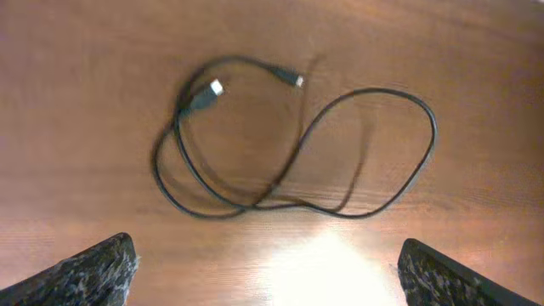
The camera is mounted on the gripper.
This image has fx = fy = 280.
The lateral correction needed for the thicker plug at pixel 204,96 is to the left.
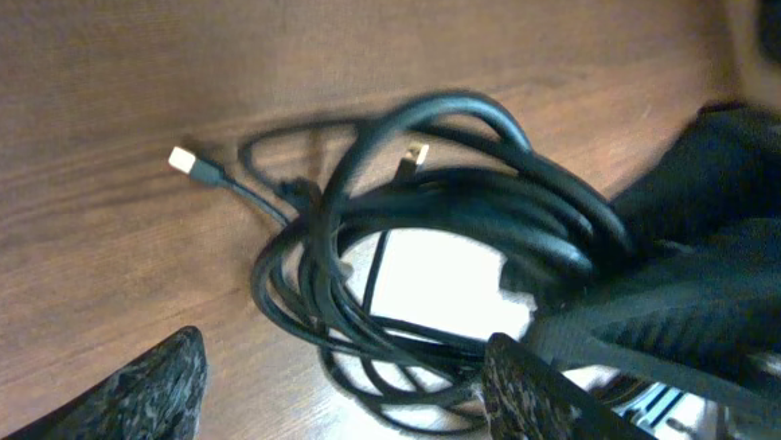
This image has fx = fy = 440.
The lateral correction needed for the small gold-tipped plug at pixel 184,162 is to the left.
